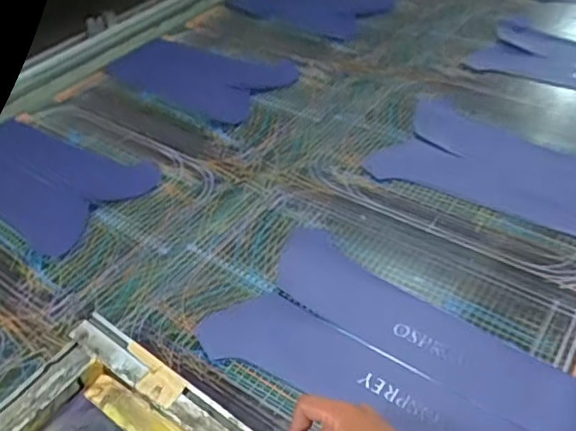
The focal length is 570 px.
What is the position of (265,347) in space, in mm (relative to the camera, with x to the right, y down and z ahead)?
(-27, 157, 671)

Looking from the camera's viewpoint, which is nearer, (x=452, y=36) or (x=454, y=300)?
(x=454, y=300)

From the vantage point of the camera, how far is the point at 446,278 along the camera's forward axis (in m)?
0.733

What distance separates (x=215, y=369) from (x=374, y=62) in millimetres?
725

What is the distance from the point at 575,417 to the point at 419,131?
500 millimetres

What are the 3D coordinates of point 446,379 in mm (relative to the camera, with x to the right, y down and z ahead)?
(176, 182, 627)

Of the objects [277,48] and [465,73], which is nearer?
[465,73]

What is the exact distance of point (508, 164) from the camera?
910mm

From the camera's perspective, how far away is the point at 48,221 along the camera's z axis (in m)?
0.875

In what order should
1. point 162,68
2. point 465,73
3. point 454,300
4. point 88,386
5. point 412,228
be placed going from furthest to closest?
1. point 162,68
2. point 465,73
3. point 412,228
4. point 454,300
5. point 88,386

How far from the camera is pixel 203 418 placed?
1.796 feet

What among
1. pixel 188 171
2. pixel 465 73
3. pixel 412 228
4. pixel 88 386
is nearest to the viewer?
pixel 88 386

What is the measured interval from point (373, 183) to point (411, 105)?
0.722 ft

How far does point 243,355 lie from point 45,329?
0.263m

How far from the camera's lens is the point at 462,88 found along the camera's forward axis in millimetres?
1028

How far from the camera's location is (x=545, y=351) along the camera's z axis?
0.649 meters

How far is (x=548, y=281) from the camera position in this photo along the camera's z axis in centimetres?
72.6

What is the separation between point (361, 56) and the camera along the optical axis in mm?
1159

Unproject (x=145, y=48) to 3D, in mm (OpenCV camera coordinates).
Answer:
(-315, -371, 1258)

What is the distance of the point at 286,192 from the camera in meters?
0.886

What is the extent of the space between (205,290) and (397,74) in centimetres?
59.3

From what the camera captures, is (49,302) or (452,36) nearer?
(49,302)
